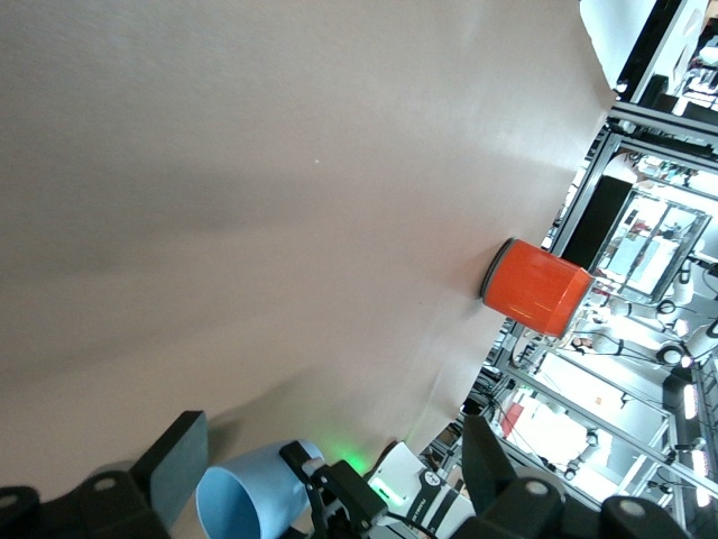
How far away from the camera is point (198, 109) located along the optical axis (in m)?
0.261

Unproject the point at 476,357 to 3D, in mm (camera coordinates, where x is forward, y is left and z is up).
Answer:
(1421, -372, -272)

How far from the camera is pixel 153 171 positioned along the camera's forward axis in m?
0.256

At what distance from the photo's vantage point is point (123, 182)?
0.804 ft

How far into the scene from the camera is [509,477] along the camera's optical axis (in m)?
0.115

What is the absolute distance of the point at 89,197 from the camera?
233 millimetres

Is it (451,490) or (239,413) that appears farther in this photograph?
(451,490)

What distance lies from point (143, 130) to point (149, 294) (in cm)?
11.0

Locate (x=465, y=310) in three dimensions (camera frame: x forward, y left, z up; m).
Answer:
(1.014, -0.239, -0.084)

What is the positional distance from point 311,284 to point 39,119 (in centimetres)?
27.7

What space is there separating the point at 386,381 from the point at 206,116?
61.0 cm

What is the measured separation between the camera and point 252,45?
271 mm

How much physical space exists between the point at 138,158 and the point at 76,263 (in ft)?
0.225

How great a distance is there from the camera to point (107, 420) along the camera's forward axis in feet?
1.027

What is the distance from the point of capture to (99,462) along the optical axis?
32.5cm

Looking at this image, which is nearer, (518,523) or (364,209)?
(518,523)

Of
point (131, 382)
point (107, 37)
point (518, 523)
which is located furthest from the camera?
point (131, 382)

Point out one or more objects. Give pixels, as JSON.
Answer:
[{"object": "cup", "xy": [251, 500]}]
